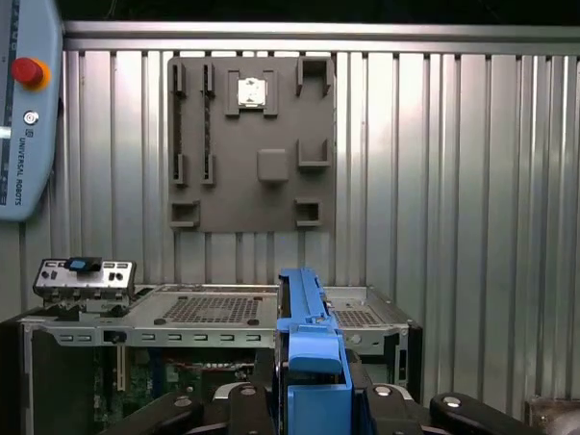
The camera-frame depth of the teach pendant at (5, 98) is 0.438 m.
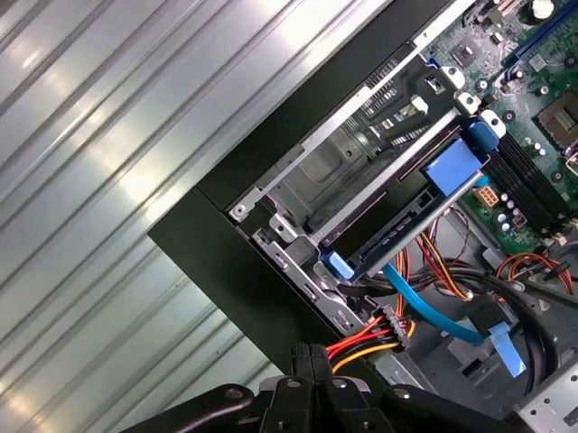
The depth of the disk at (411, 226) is 0.210 m.
